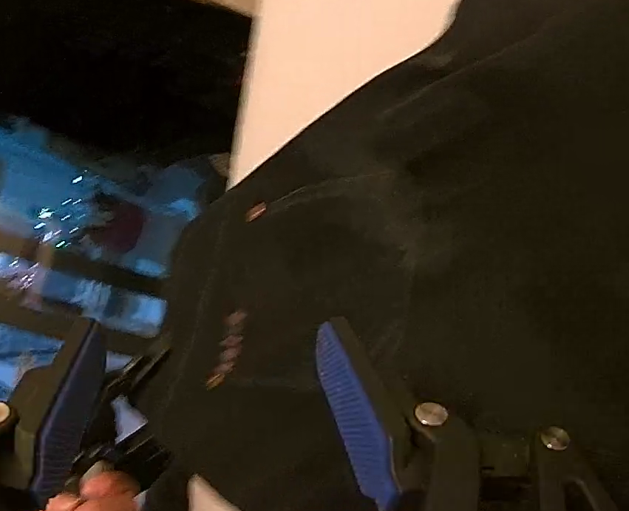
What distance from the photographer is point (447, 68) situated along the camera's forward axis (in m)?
0.180

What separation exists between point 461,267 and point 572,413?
6.9 centimetres

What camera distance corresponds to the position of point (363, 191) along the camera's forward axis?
8.51 inches

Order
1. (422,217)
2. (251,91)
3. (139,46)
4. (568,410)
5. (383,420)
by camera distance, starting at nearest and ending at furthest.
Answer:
1. (383,420)
2. (568,410)
3. (422,217)
4. (251,91)
5. (139,46)

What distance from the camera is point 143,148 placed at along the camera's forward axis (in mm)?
969

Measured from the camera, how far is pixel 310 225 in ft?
0.790

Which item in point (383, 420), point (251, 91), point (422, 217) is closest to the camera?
point (383, 420)

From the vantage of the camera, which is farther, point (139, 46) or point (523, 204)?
point (139, 46)

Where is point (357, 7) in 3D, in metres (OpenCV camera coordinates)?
(0.039, -0.179, 0.298)

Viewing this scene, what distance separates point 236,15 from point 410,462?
120.7 centimetres

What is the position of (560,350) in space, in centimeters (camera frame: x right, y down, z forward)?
(8.0, 3.1, 12.7)

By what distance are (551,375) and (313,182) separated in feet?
0.543

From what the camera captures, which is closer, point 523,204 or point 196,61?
point 523,204

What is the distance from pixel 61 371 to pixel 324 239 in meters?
0.161

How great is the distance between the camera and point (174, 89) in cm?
93.0

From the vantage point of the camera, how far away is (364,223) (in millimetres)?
213

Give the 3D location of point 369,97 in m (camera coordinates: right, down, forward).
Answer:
(0.031, -0.082, 0.230)

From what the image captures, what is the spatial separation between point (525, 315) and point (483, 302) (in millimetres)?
18

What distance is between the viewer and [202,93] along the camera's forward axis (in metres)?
0.954

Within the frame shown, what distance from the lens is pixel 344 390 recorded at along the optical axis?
10.5 cm

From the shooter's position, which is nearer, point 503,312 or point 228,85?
point 503,312

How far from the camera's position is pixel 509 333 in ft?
0.468

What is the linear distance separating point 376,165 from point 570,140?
0.098 m
